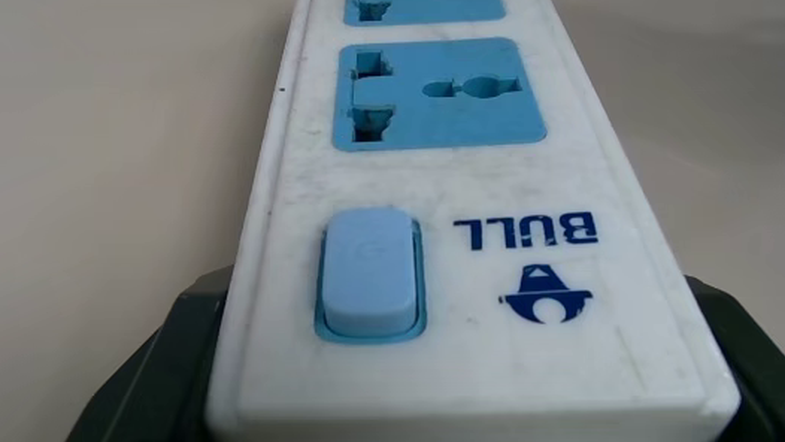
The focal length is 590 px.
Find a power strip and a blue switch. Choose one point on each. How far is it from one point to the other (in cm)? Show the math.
Power strip: pixel (464, 336), depth ≈ 6.5 cm
Blue switch: pixel (372, 287), depth ≈ 6.7 cm
Difference in the image plane ≈ 1.2 cm
Depth difference = 6.7 - 6.5 = 0.2 cm
Distance = sqrt(difference in the image plane^2 + depth difference^2) = sqrt(1.2^2 + 0.2^2) = 1.2 cm
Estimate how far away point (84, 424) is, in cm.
6.3
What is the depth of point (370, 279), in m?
0.068
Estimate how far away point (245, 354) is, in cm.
6.5
